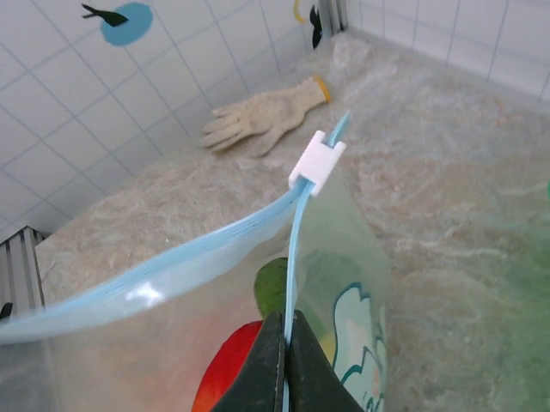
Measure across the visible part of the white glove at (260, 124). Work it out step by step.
True size ≈ 23.0 cm
Edge pixels: (203, 145), (329, 100)
Apparent size = √((329 − 203)² + (145 − 100)²) = 134 px
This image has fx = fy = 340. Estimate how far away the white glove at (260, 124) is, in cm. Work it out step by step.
Distance = focal length × true size / apparent size = 340 × 23.0 / 134 = 58.4 cm
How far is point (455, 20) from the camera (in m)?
0.504
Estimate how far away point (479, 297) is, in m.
0.339
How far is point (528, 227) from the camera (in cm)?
36.3
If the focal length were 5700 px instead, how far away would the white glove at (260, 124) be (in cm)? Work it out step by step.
Distance = focal length × true size / apparent size = 5700 × 23.0 / 134 = 978.4 cm
